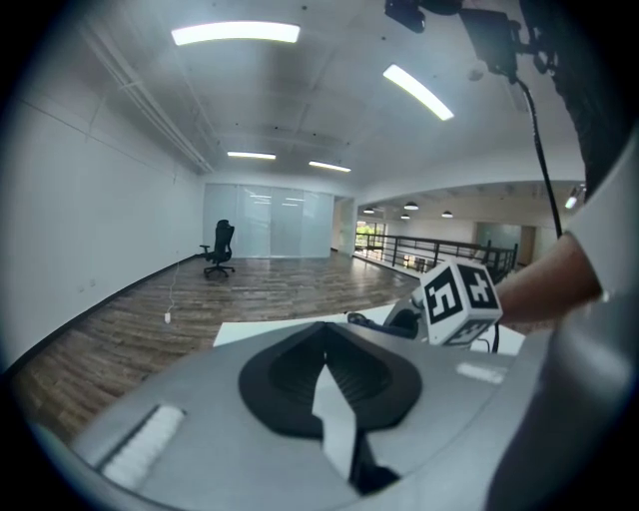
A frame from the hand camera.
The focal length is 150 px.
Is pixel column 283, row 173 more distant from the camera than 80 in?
Yes
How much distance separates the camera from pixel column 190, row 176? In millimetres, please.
2833 mm
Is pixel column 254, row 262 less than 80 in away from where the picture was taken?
No
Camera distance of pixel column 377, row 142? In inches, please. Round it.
129 in
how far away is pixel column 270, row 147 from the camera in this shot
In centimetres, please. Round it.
363 cm
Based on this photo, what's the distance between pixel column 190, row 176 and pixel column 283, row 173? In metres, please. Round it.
2.53 m
